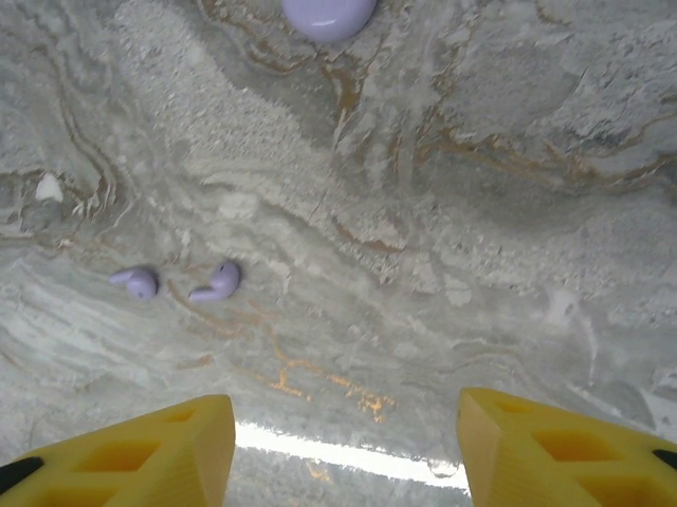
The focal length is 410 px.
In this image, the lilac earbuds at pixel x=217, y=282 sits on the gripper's left.
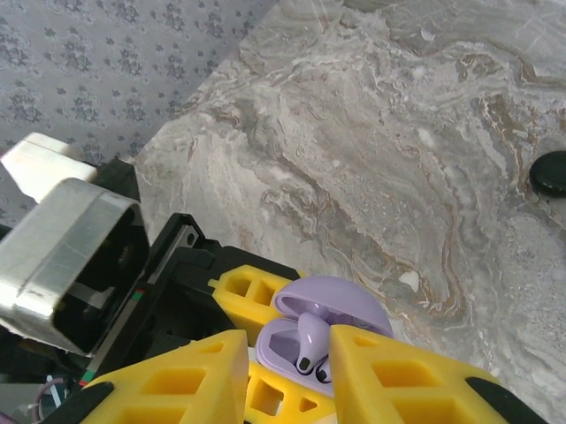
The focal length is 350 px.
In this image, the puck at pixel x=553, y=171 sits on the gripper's right.
